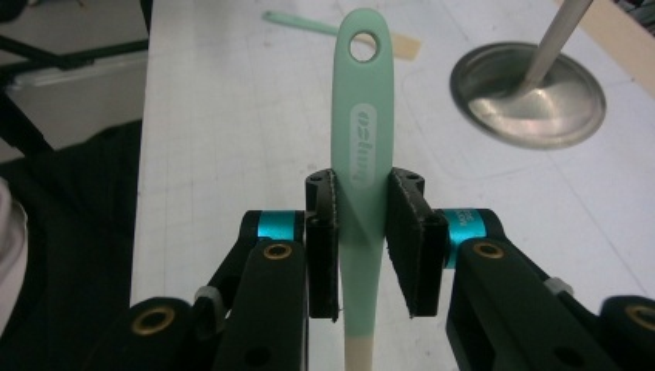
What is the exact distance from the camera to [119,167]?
0.44m

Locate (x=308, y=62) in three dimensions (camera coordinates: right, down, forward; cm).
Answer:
(-2.3, -13.9, 38.2)

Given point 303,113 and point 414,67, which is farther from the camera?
point 414,67

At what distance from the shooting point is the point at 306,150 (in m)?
0.32

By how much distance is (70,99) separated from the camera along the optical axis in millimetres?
1271

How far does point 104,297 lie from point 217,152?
19.6 centimetres

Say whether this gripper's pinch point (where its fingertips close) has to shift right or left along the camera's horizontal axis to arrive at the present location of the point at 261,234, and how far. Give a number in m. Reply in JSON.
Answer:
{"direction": "left", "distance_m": 0.025}

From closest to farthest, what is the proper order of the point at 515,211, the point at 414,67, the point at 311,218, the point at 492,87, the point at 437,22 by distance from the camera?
the point at 311,218 < the point at 515,211 < the point at 492,87 < the point at 414,67 < the point at 437,22

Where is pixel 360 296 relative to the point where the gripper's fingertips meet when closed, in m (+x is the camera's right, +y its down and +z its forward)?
(0.004, 0.038, 0.022)

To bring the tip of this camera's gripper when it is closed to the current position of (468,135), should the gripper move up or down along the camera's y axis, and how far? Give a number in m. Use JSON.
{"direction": "up", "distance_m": 0.053}

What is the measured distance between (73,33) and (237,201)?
5.694ft

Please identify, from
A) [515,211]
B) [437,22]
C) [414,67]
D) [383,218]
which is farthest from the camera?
[437,22]

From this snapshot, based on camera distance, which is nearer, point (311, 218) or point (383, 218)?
point (311, 218)

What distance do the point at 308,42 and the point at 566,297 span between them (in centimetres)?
39.4

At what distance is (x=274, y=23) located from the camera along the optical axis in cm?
42.2

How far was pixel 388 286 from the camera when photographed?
0.25 m

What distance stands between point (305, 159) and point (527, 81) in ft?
0.76

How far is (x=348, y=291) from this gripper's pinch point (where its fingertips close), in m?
0.04

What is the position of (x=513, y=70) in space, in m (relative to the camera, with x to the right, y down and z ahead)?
(0.193, -0.119, 0.346)

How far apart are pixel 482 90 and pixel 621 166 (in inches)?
5.32

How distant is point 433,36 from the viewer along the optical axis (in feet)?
1.28

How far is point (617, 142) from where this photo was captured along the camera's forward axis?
11.84 inches

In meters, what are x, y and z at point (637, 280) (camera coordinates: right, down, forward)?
(0.222, 0.069, 0.240)

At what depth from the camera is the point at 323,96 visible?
1.155 ft

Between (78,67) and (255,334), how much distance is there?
5.677ft

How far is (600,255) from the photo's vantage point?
0.820ft
